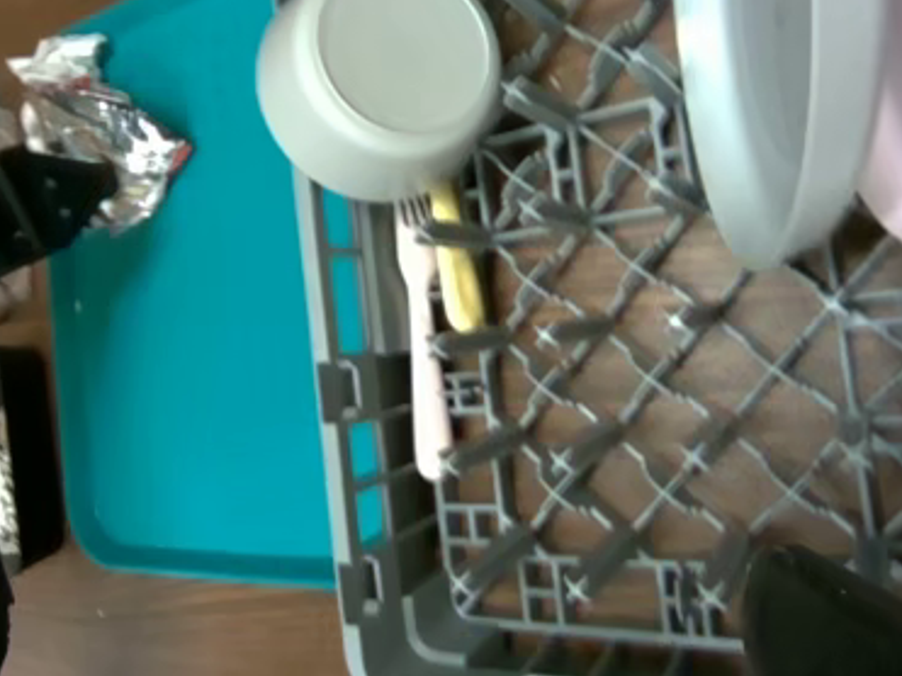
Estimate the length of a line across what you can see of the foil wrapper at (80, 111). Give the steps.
True size ≈ 14.2 cm
Edges: (35, 55), (158, 206)
Size in the image = √((158 − 35)² + (206 − 55)²) = 195 px
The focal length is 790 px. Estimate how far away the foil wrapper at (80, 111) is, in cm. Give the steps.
Distance = focal length × true size / size in the image = 790 × 14.2 / 195 = 57.5 cm
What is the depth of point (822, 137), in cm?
19.7
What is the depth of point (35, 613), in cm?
65.8
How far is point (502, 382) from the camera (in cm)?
42.9
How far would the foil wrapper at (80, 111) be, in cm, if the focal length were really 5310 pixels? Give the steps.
Distance = focal length × true size / size in the image = 5310 × 14.2 / 195 = 386.7 cm
